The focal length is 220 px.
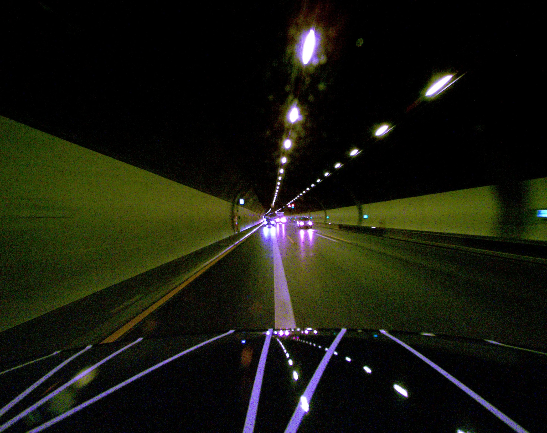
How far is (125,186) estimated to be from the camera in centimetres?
574

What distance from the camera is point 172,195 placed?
8.40m

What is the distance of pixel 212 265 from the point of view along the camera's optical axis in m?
7.88

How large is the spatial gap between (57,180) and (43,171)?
268mm

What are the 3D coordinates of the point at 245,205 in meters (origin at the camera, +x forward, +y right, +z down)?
(29.24, -3.84, -1.52)

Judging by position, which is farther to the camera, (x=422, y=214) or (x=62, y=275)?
(x=422, y=214)

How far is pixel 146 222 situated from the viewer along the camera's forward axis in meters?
6.78

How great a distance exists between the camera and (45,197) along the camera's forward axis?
3763mm

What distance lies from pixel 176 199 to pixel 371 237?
495 inches

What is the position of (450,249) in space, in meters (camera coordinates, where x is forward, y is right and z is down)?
(9.21, 7.46, 1.42)

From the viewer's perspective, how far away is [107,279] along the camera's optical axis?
4799mm

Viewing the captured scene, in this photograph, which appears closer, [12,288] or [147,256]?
[12,288]

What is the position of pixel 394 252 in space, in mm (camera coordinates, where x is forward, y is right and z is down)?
(9108, 5058, 1499)

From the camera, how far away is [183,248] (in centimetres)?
907

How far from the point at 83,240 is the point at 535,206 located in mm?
17927

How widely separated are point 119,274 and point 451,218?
1963 cm

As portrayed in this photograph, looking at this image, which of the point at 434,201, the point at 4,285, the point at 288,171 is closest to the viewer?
the point at 4,285

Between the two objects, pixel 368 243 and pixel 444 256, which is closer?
pixel 444 256

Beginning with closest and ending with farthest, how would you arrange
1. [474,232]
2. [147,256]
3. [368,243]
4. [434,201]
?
[147,256] < [368,243] < [474,232] < [434,201]

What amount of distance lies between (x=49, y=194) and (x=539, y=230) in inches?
711

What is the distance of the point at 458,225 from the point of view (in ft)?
49.3

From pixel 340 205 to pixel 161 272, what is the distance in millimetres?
37352

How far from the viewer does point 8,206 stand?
127 inches
